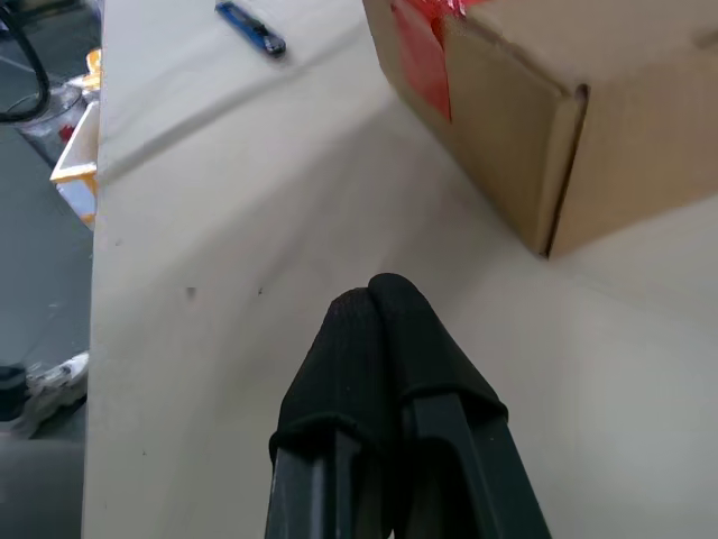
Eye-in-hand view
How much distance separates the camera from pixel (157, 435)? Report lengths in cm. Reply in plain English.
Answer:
Its depth is about 12.6 cm.
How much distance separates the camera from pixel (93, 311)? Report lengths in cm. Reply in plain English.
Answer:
Its depth is about 16.1 cm.
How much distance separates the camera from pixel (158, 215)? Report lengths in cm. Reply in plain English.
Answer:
Its depth is about 19.3 cm.
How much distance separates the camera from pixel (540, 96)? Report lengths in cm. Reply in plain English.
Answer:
Its depth is about 9.7 cm.
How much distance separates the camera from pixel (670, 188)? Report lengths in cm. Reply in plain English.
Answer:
Its depth is about 12.6 cm.
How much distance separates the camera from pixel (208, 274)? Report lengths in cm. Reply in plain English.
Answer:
Its depth is about 16.5 cm.
